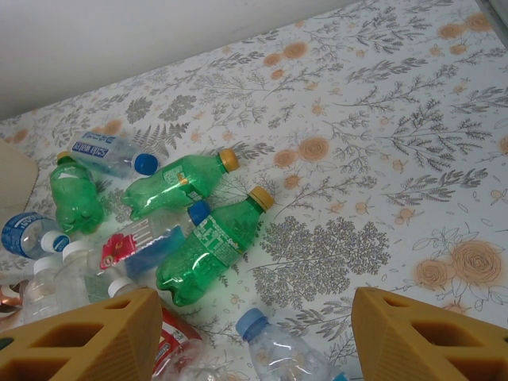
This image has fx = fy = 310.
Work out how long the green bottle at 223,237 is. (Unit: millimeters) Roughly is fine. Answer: 153 millimetres.
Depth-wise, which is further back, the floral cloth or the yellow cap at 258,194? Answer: The floral cloth.
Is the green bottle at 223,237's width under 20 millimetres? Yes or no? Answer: No.
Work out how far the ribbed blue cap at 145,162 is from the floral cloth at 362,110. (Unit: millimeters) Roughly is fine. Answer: 315 millimetres.
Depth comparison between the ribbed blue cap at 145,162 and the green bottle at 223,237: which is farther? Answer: The ribbed blue cap.
